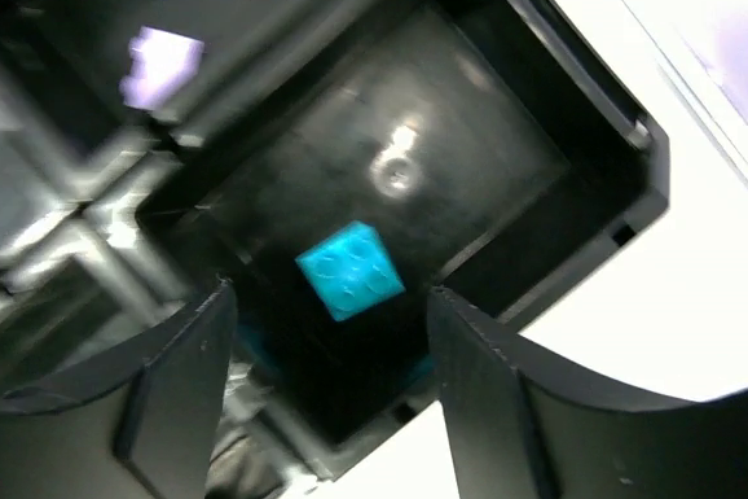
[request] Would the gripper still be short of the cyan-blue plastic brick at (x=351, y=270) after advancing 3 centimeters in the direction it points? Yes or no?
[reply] Yes.
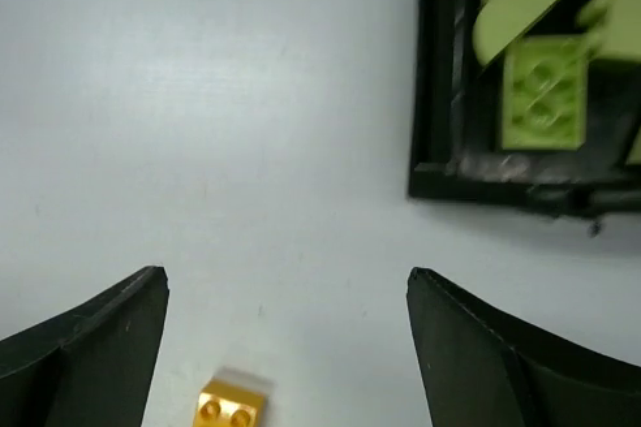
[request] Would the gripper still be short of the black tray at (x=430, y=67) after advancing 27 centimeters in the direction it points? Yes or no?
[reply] No.
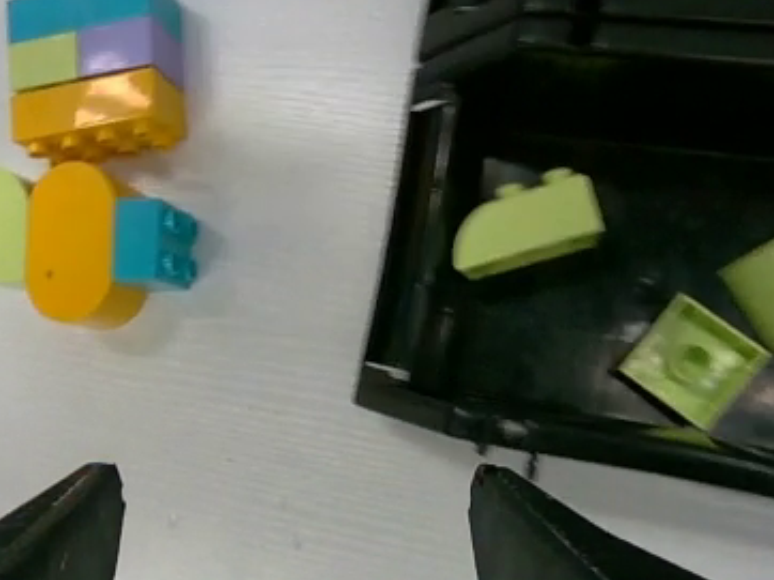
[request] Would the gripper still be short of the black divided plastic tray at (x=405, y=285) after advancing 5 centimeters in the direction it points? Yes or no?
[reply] Yes.
